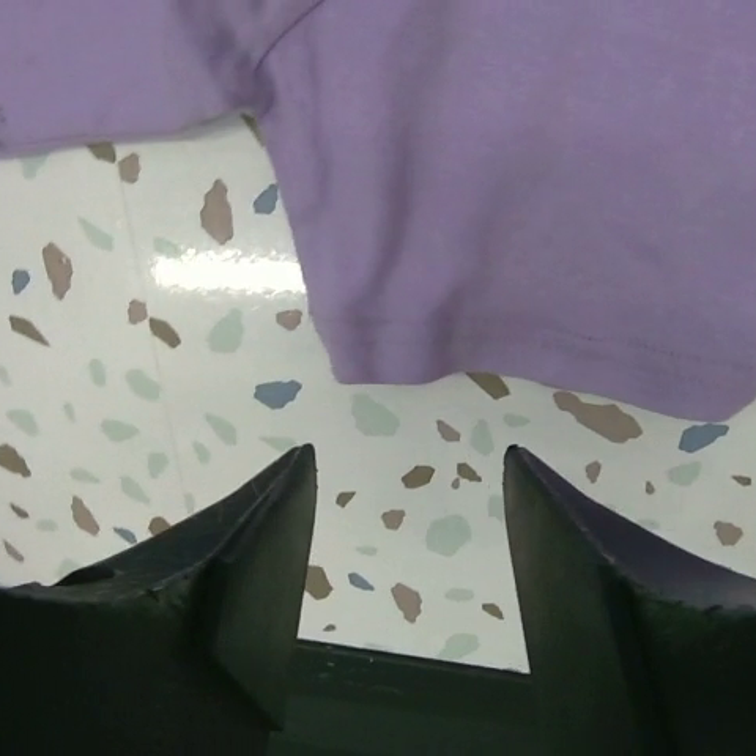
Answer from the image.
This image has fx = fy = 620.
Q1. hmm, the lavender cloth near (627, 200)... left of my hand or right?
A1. right

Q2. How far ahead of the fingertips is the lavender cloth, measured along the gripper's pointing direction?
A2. 74 millimetres

